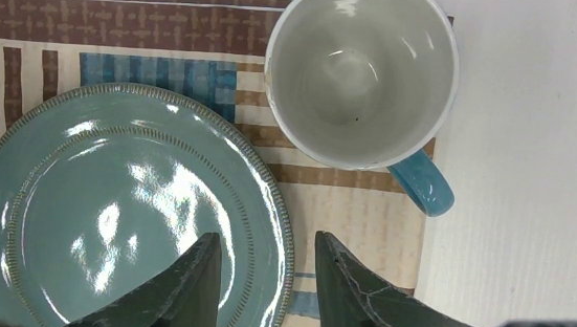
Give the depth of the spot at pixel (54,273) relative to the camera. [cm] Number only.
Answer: 30.2
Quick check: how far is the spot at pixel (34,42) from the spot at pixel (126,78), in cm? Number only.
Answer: 6.6
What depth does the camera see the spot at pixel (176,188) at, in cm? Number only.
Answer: 29.5
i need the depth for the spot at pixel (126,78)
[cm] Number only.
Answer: 29.7
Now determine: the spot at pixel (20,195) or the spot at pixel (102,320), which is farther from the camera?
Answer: spot at pixel (20,195)
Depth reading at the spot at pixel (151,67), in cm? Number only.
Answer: 29.6
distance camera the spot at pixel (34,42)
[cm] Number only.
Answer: 29.7
